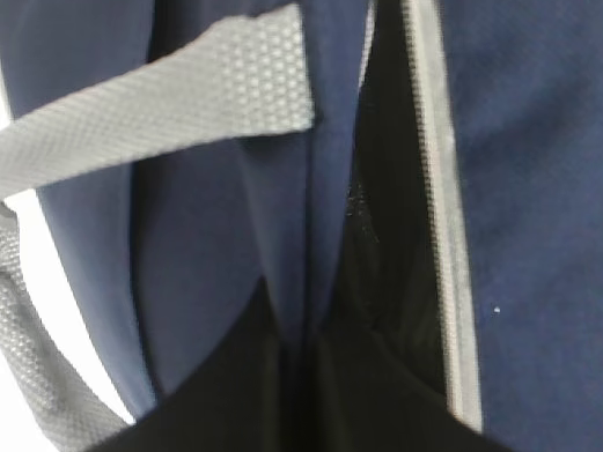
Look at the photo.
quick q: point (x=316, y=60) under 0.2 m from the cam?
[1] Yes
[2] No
[1]
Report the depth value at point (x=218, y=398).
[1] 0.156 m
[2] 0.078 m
[2]
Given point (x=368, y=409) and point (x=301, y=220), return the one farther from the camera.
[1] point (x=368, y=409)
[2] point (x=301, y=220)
[2]
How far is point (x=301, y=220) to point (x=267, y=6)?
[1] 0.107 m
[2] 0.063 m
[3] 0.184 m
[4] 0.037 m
[4]
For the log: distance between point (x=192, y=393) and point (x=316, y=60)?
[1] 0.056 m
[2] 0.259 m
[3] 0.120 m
[1]
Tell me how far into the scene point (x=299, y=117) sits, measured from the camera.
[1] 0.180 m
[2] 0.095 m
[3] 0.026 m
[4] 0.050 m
[2]
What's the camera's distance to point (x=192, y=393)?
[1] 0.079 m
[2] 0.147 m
[1]
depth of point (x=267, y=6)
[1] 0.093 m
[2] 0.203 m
[1]
